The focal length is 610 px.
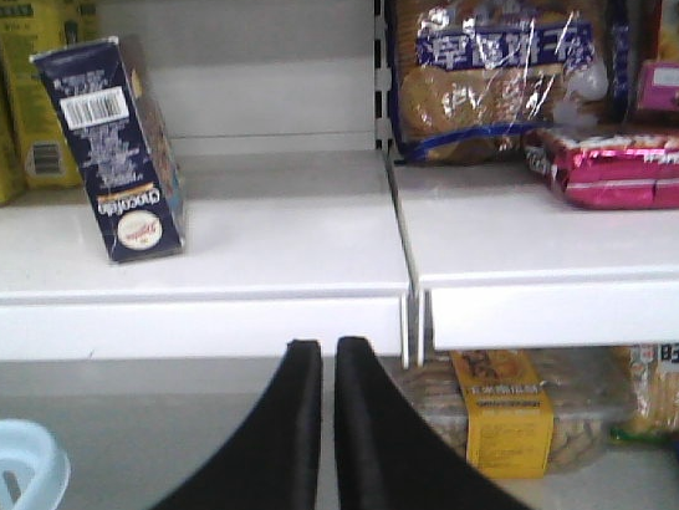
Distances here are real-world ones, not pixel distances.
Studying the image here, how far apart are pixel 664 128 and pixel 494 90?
0.457 feet

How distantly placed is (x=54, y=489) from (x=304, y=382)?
0.880 feet

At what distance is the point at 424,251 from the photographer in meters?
0.332

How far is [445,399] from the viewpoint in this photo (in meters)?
0.571

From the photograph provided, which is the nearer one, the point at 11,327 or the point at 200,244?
the point at 11,327

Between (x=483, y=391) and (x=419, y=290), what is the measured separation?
312 mm

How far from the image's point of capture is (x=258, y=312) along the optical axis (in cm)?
30.6

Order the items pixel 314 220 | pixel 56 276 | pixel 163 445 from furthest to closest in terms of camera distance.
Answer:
pixel 163 445
pixel 314 220
pixel 56 276

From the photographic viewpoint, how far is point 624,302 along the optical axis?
0.944ft

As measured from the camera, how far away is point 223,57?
601 millimetres

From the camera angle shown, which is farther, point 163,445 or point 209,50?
point 163,445

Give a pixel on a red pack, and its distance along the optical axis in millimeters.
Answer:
(623, 163), 361 millimeters

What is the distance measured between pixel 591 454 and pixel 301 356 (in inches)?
22.30

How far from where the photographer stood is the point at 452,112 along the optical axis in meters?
0.509

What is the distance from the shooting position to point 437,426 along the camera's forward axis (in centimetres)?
56.5

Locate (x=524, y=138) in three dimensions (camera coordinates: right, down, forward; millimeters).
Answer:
(152, -96, 506)

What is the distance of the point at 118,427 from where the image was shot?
702 millimetres

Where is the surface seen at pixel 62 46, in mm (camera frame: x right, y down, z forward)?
(-225, -170, 489)
